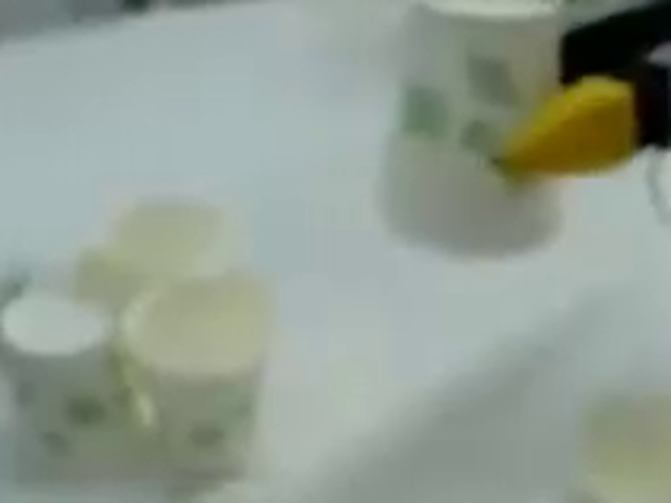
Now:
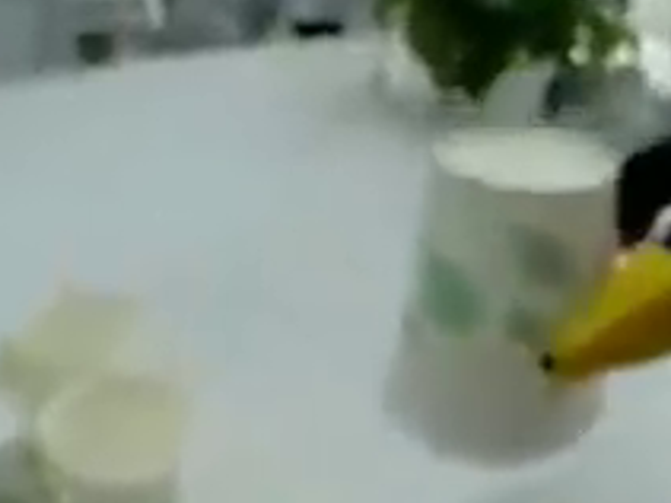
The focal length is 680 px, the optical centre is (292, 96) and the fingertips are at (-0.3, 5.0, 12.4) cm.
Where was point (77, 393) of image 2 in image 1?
[158, 296]
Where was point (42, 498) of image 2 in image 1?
[122, 404]
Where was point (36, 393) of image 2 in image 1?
[118, 297]
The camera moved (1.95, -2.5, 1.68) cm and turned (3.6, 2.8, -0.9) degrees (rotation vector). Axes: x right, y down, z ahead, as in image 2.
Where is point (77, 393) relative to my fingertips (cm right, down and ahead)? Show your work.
In image 1: (158, 296)
Lens distortion: too large to triangulate
Depth by eye ≈ 28.3 cm
Right of the camera ≈ -10.0 cm
Down from the camera ≈ 13.8 cm
Offset = (right, down, depth) - fingertips = (-10.0, 13.8, 28.3) - (-0.3, 5.0, 12.4) = (-9.7, 8.8, 15.9) cm
Between the fingers? no
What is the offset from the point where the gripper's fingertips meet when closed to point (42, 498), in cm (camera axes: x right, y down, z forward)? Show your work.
In image 1: (122, 404)
Lens distortion: too large to triangulate
Depth by eye ≈ 26.0 cm
Right of the camera ≈ -11.6 cm
Down from the camera ≈ 18.7 cm
Offset = (right, down, depth) - fingertips = (-11.6, 18.7, 26.0) - (-0.3, 5.0, 12.4) = (-11.3, 13.7, 13.6) cm
Between the fingers? no
